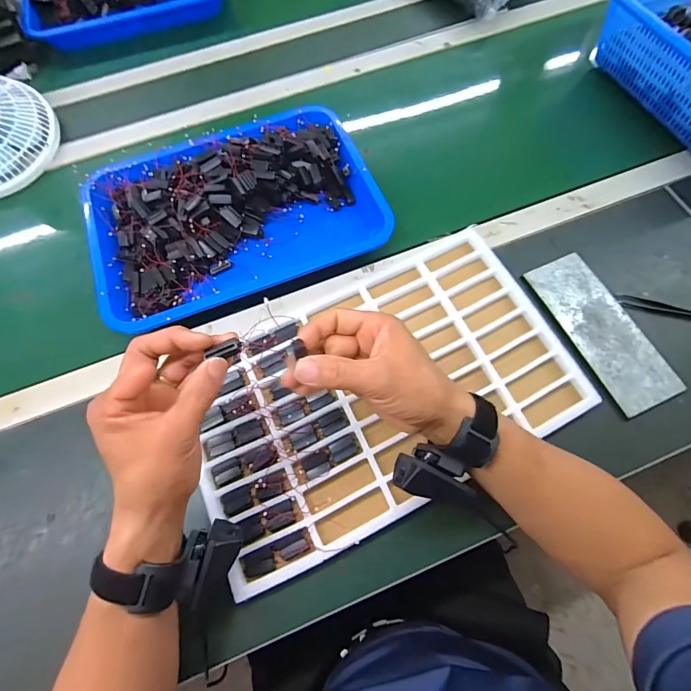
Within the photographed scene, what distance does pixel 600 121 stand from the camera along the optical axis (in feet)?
2.043

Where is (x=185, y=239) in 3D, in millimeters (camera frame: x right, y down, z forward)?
(-203, -134, 473)

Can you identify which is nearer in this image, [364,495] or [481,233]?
[364,495]

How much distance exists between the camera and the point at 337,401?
40.5 cm

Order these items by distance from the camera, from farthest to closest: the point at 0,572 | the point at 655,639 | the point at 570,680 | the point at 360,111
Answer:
the point at 570,680, the point at 360,111, the point at 0,572, the point at 655,639

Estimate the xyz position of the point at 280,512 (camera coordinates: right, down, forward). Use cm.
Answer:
(-6.4, 16.5, 36.9)

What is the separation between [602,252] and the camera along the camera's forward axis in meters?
0.474

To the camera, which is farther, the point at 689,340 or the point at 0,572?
the point at 689,340

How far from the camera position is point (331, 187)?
52.2cm

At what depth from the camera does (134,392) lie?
26.1cm

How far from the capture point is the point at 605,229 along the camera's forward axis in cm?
48.1

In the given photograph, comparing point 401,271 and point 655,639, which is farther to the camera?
point 401,271

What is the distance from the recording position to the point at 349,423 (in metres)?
0.398

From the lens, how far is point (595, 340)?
43.3 cm

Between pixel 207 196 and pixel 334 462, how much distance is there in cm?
36.5

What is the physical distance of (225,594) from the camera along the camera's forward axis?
1.123 ft

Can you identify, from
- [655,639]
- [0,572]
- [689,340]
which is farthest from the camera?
[689,340]

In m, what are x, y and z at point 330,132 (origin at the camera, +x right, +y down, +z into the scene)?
(-0.021, -0.294, 0.515)

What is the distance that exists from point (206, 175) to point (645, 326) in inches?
22.72

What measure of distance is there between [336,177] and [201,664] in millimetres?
556

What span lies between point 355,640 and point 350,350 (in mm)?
393

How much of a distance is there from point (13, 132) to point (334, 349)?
24.49 inches

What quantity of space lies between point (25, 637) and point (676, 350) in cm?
74.6
